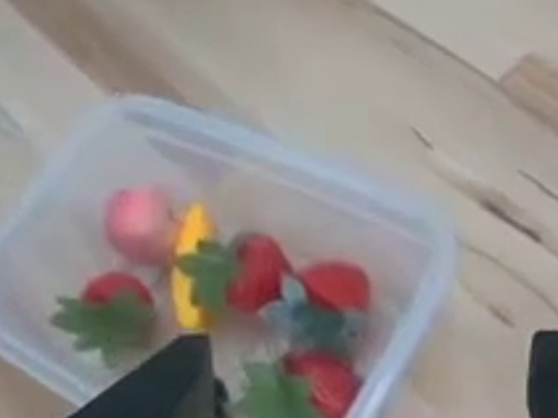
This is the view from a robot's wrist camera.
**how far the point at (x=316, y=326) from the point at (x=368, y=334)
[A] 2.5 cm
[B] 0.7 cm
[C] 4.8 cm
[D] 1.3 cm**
[A] 2.5 cm

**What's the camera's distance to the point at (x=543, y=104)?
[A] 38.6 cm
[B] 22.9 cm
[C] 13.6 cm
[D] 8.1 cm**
[A] 38.6 cm

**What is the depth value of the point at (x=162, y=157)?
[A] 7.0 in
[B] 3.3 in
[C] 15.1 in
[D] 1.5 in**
[C] 15.1 in

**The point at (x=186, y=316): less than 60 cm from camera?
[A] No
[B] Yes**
[B] Yes

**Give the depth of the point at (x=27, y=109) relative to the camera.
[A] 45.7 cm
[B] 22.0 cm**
[A] 45.7 cm

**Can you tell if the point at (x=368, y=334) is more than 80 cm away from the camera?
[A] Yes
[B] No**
[B] No

